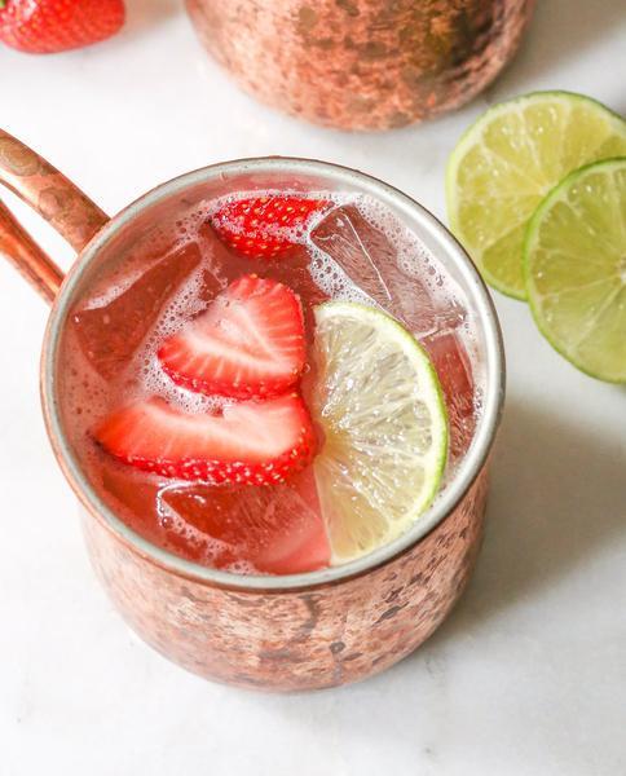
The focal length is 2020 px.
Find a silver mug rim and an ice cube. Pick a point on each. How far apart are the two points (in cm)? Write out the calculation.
Silver mug rim: at (333, 572), depth ≈ 35.7 cm
Ice cube: at (252, 524), depth ≈ 38.2 cm
Gap across the image ≈ 1.6 cm
Depth gap = 38.2 - 35.7 = 2.5 cm
Total distance = sqrt(gap across the image^2 + depth gap^2) = sqrt(1.6^2 + 2.5^2) = 3.0 cm
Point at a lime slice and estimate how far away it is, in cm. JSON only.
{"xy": [374, 428], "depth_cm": 38.7}
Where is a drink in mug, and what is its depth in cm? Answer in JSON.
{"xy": [272, 380], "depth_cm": 39.4}
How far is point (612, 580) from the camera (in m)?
0.462
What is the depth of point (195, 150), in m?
0.520
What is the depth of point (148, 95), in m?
0.526
